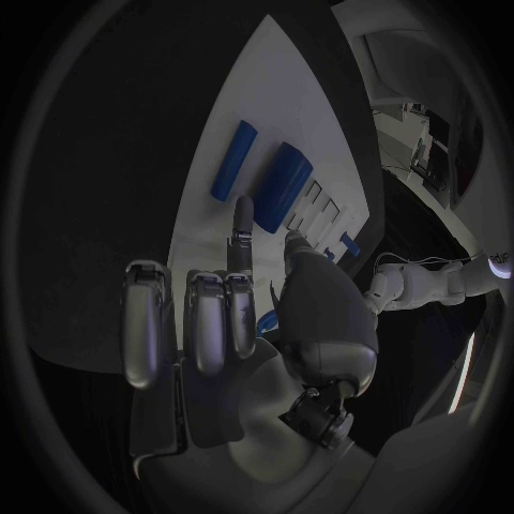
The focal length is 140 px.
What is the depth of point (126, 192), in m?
0.085
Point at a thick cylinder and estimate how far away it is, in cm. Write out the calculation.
Pixel: (281, 185)
Edges: (262, 178), (295, 198)
Size in pixels = √((295 - 262)² + (198 - 178)²) = 39 px
Real size ≈ 3.1 cm
Distance = focal length × real size / size in pixels = 140 × 3.1 / 39 = 11.1 cm
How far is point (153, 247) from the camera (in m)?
0.122
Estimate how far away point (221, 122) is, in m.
0.088
